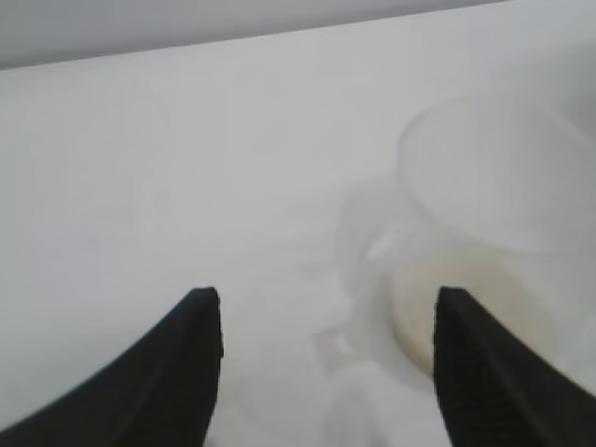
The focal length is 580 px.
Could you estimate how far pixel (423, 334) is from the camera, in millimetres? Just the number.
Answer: 220
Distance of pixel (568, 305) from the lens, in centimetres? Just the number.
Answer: 22.7
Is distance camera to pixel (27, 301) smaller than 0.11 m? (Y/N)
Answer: N.
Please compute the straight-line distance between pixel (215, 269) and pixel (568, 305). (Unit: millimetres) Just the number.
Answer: 144
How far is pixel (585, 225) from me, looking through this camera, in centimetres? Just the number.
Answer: 25.7
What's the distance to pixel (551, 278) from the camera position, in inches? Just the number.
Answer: 9.3
